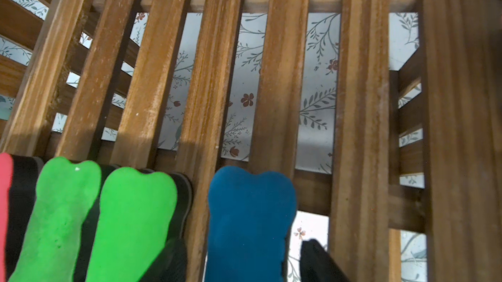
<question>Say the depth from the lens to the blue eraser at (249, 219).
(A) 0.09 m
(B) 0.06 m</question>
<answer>(A)</answer>
